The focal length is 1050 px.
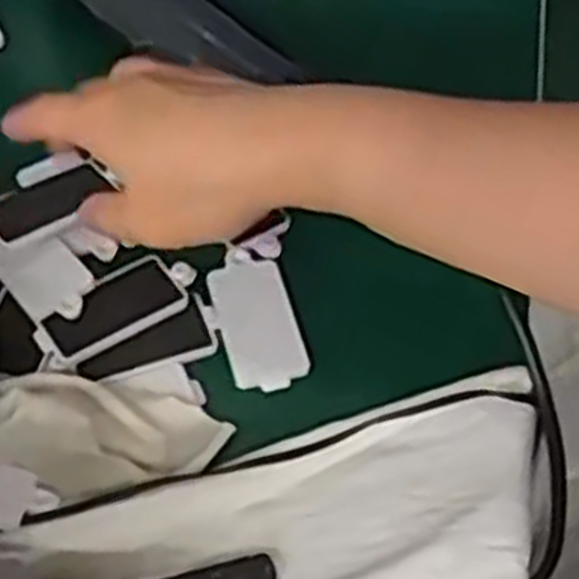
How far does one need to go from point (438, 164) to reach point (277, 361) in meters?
0.112

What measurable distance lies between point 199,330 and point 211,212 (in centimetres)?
6.5

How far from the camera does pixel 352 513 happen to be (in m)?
0.398

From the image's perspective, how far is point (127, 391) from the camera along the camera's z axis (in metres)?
0.425

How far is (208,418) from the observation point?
41.8 centimetres

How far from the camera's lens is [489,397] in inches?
16.41

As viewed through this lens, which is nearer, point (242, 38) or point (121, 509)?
point (121, 509)

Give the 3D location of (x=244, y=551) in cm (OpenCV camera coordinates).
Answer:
(-1.7, 9.8, 39.0)

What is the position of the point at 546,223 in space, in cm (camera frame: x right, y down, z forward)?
(9.6, -2.5, 39.2)

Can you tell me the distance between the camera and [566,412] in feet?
3.149

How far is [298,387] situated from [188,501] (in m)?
0.070

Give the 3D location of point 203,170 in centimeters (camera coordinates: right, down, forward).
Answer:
(-3.2, -4.4, 39.0)

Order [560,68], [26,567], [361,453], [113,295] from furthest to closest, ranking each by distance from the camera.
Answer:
[560,68]
[113,295]
[361,453]
[26,567]

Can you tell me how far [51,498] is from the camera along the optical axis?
1.245 ft

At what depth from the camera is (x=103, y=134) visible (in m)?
0.408

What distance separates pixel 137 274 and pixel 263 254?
5.7 cm

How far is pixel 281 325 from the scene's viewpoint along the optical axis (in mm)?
451

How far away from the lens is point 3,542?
0.367 m

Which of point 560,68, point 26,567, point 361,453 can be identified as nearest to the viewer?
point 26,567

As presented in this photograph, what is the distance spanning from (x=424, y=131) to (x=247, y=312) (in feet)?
0.391

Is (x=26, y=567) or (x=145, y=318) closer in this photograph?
(x=26, y=567)

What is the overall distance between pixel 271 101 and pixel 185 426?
130 millimetres

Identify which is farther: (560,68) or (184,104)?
(560,68)
